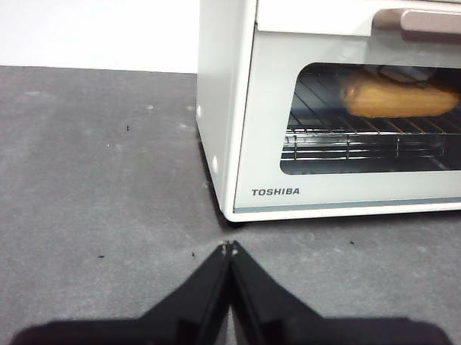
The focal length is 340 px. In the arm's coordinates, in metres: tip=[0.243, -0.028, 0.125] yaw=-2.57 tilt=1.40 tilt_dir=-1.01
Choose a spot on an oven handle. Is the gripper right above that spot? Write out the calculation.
Oven handle: pixel (422, 26)
Where the gripper would land: below the picture
Gap right in the picture ≈ 0.101 m
Gap up in the picture ≈ 0.120 m
Picture right, in the arm's axes = (cos(yaw), sin(yaw)) = (cos(-2.57), sin(-2.57)) = (-0.841, -0.541)
Picture up, in the arm's axes = (-sin(yaw), cos(yaw)) = (0.541, -0.841)
Move = gap right × picture right + gap up × picture up = 0.101 × (-0.841, -0.541) + 0.120 × (0.541, -0.841) = (-0.020, -0.156) m
New position = tip + move = (0.243, -0.028) + (-0.020, -0.156) = (0.223, -0.184) m
Distance to move = √((-0.020)² + (-0.156)²) = 0.157 m
Lined up (within 0.02 m)? 0.157 ≥ 0.02, so no
